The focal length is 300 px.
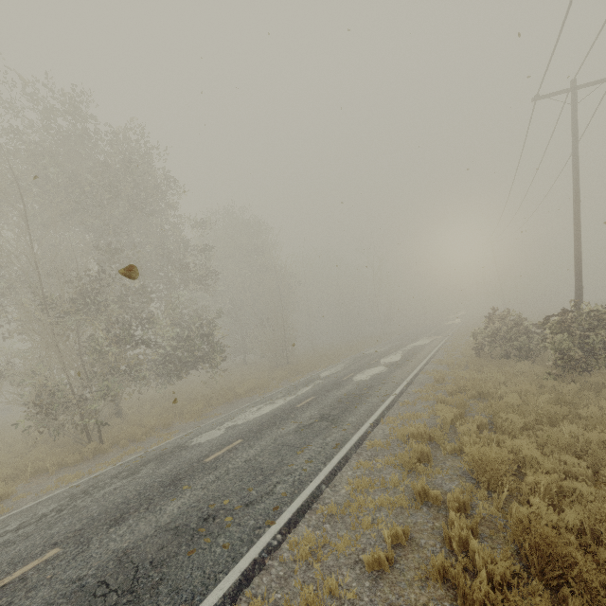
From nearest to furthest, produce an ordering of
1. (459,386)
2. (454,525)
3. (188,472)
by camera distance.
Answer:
(454,525) → (188,472) → (459,386)

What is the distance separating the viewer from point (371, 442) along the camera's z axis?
337 inches

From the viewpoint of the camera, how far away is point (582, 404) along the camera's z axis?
27.8 ft

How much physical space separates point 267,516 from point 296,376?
1724 cm

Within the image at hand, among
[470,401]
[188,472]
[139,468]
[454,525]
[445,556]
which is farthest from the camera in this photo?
[470,401]

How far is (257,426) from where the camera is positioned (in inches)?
436

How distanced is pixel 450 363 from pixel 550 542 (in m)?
14.2

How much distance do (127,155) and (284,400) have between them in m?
16.2

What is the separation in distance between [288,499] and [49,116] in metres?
18.6

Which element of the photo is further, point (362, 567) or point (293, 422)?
point (293, 422)

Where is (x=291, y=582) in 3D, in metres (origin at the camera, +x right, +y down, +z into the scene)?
(-0.17, 4.03, 4.37)

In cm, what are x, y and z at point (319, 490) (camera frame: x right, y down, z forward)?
(35, 401, 647)

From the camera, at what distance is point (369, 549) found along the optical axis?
474cm

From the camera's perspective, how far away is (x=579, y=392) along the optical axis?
941 cm

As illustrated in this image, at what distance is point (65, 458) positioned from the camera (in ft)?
37.0

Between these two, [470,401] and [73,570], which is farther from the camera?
[470,401]

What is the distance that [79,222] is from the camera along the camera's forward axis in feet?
48.0

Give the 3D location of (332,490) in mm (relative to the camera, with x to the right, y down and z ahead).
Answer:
(637, 4015, 6473)

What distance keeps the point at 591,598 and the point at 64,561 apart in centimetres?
773

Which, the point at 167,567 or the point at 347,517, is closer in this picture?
the point at 167,567

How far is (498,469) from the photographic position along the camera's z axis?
5.72m

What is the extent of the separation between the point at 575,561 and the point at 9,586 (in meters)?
8.15
